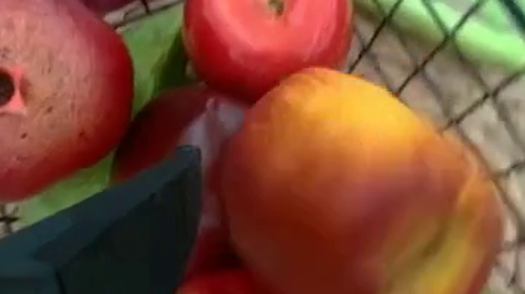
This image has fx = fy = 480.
Query: The gripper tips — how far from the glossy red apple? Report lengths in inches. Just the number.
Result: 4.8
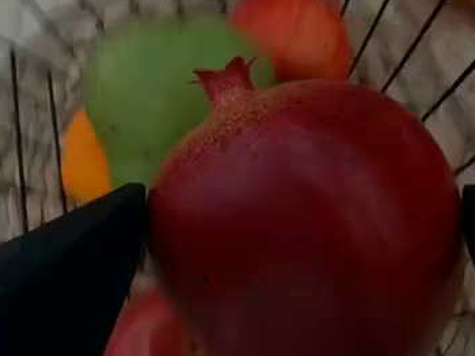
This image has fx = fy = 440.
Query: The gripper tips — how far from the dark-red fruit? Report lengths in inches. Just the number.
Result: 1.1
